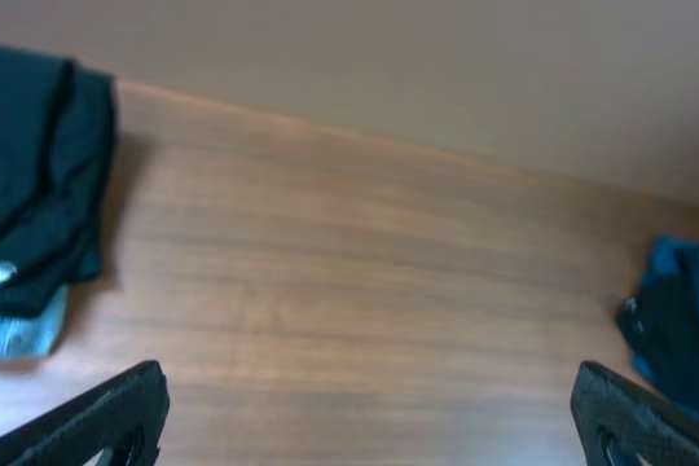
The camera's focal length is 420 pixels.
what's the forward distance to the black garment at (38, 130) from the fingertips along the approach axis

About 30.3 cm.

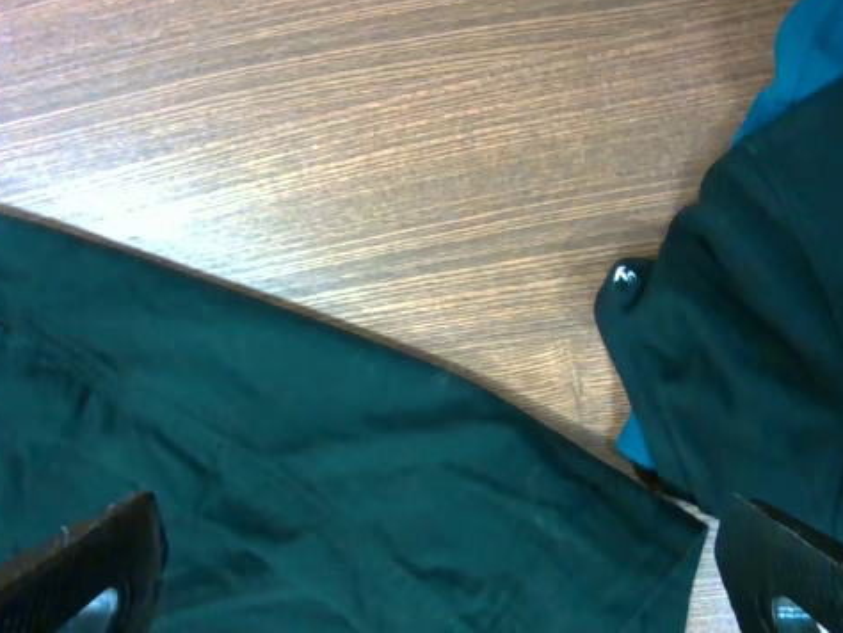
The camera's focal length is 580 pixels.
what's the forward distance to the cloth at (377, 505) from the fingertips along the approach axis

About 15.8 cm.

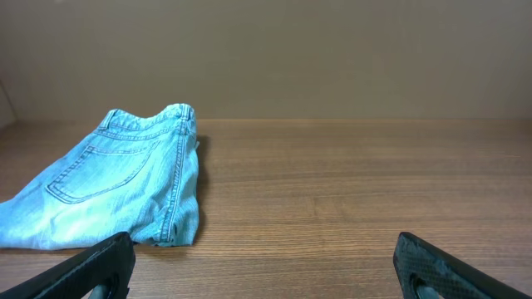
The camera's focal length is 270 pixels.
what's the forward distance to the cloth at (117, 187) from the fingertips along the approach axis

About 21.5 cm.

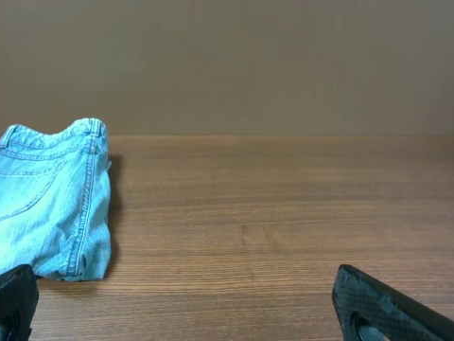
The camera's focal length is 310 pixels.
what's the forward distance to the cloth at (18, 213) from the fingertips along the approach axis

About 21.5 cm.

